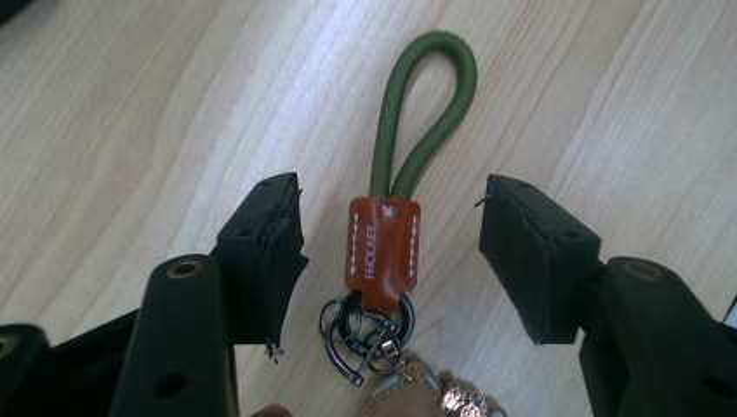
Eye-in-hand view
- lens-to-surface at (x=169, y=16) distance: 14 cm.
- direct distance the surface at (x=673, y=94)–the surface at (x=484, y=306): 11 cm.
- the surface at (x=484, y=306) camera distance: 14 cm.
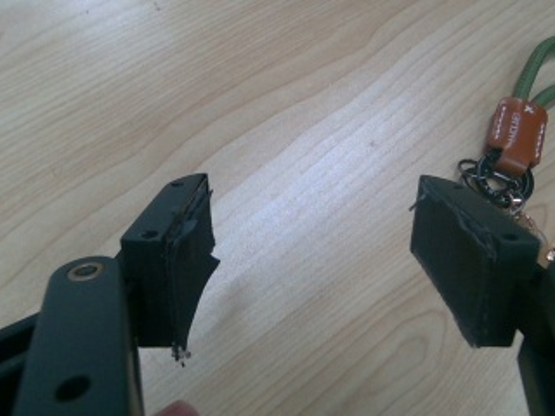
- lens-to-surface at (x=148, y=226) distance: 8 cm.
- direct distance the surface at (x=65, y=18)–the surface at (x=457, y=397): 26 cm.
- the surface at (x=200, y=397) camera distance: 14 cm.
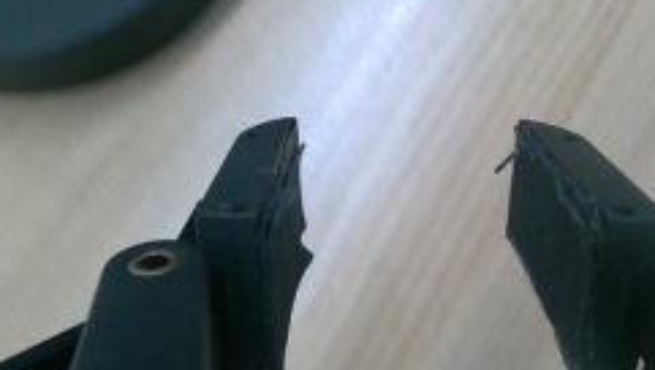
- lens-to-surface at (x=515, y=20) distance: 21 cm.
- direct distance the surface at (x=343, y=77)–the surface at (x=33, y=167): 11 cm.
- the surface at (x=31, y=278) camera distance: 20 cm.
